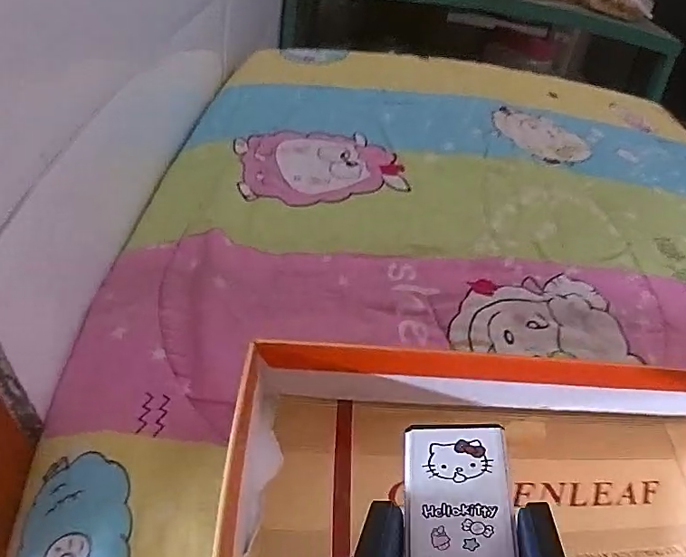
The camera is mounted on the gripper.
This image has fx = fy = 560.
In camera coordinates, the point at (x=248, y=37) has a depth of 68.7 centimetres.
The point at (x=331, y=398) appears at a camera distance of 22.5 centimetres.
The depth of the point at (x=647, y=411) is 22.2 centimetres.
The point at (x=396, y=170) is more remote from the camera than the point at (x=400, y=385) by 16.6 centimetres.
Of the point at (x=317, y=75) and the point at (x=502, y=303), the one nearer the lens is the point at (x=502, y=303).
